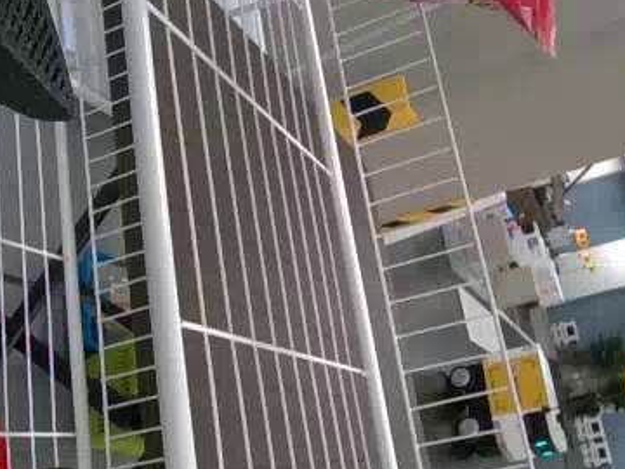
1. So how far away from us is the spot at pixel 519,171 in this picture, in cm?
218.8 cm.
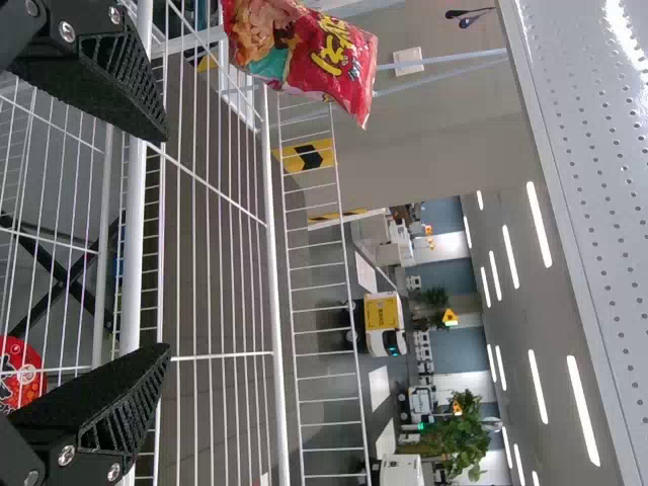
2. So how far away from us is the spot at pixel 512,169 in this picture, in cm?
199.5 cm.
